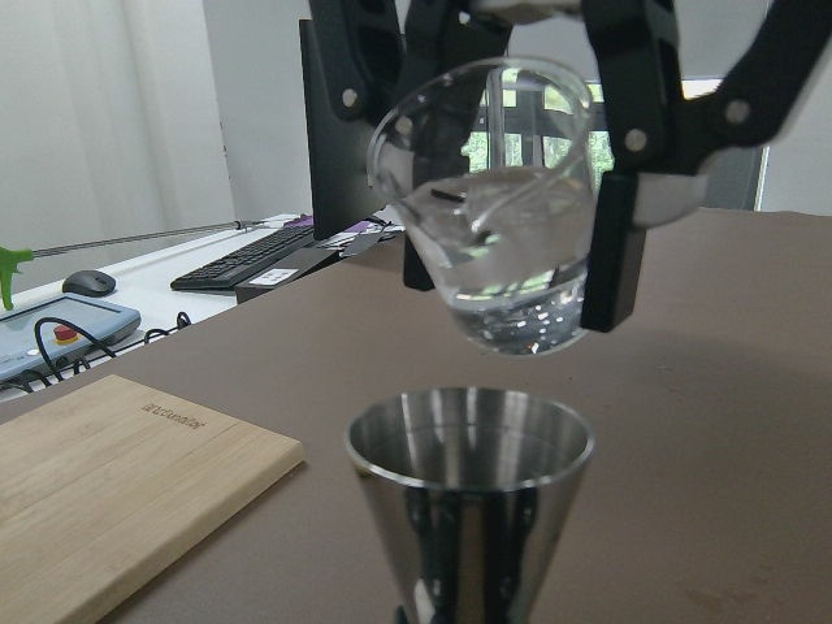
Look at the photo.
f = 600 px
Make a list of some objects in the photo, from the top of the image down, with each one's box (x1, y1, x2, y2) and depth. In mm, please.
black computer monitor: [299, 20, 385, 239], 993 mm
black keyboard: [170, 225, 313, 290], 1165 mm
black box: [234, 247, 339, 304], 1094 mm
black computer mouse: [62, 270, 116, 298], 1151 mm
wooden cutting board: [0, 376, 303, 624], 409 mm
silver metal cup: [347, 389, 594, 624], 106 mm

